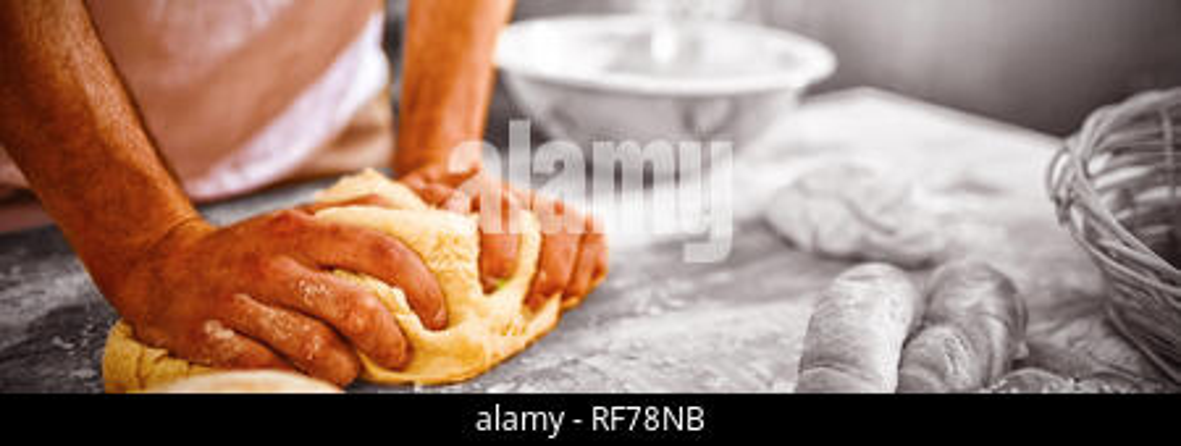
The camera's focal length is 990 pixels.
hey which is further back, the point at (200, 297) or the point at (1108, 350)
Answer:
point at (1108, 350)
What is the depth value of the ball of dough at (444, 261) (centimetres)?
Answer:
57
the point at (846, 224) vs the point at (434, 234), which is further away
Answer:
point at (846, 224)
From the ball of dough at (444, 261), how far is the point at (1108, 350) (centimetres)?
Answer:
42
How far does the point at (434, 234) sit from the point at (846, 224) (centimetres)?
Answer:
35
